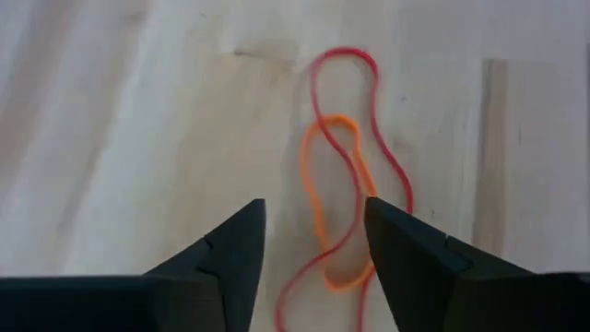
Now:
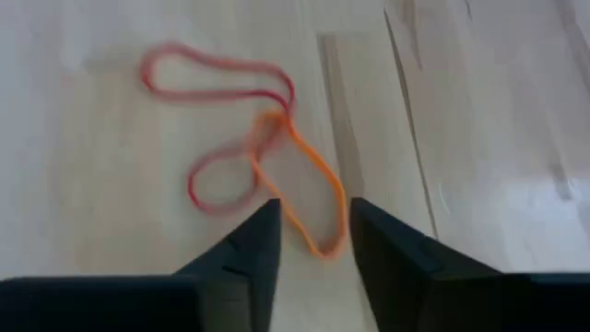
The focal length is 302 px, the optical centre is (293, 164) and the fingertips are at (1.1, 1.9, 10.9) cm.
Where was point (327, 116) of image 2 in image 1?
[473, 157]
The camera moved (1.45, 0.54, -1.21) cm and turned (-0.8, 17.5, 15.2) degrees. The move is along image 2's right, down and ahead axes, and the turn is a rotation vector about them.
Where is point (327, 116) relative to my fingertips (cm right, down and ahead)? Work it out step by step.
Match in image 1: (473, 157)
Lens distortion: small
Corrected for the turn = (473, 157) rotated by (0.8, -17.5, -15.2) degrees = (358, 124)
Parallax in x = 358 - 327 = 31 px
Pixels from centre = 358 - 293 = 65 px
Depth = (focal length * move right - pixels from centre * move ahead) / parallax = (302 * 1.45 - 65 * (-1.21)) / 31 = (437.9 - (-78.65)) / 31 = 516.55 / 31 = 16.7 cm
Right of the camera = (x - centre x) * depth / focal length = (327 - 293) * 16.7 / 302 = 1.9 cm
Down from the camera = (y - centre y) * depth / focal length = (116 - 164) * 16.7 / 302 = -2.7 cm
Offset = (right, down, depth) - fingertips = (1.9, -2.7, 16.7) - (1.1, 1.9, 10.9) = (0.8, -4.6, 5.8) cm
If I closed now, would that point be between the fingertips? no
